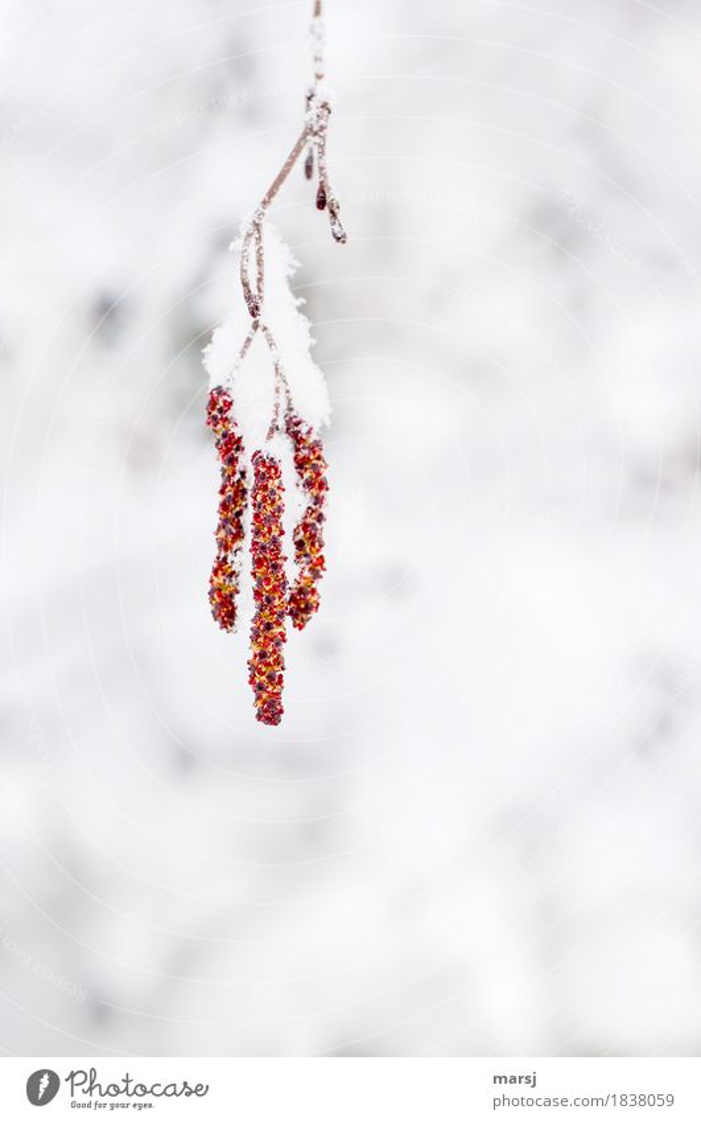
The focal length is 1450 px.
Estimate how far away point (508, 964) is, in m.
0.377
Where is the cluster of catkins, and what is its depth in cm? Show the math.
Pixel: (266, 545)
Edge pixels: (223, 389), (273, 722)
Span in the image = √((273 − 223)² + (722 − 389)²) = 337 px
True span ≈ 7.0 cm
Distance from the camera = focal length × true span ÷ span in the image = 1450 × 7.0 ÷ 337 = 30.1 cm
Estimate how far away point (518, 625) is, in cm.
36.9
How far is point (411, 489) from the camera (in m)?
0.366
